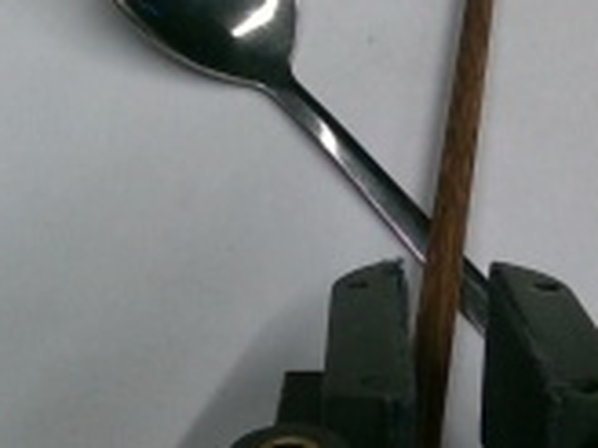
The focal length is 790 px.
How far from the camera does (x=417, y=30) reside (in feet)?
0.517

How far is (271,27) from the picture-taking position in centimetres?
14.9

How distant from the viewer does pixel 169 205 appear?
13.3 cm

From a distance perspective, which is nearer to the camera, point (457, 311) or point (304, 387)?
point (304, 387)

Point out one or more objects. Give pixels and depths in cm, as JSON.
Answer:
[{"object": "brown chopstick", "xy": [461, 132], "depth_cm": 14.3}]

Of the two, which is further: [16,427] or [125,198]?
[125,198]

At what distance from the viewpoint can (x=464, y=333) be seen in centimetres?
10.8

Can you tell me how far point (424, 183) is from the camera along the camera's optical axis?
0.139 m

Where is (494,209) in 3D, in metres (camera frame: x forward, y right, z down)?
(0.137, 0.034, -0.002)

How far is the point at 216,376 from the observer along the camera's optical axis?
4.65 inches

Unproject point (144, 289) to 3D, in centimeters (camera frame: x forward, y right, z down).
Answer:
(12.5, -2.4, 1.0)

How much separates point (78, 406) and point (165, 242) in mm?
29

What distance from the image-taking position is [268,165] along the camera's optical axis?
0.139 m

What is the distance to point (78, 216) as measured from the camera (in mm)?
131

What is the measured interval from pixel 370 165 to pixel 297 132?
0.014m

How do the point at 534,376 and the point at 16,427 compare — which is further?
the point at 16,427
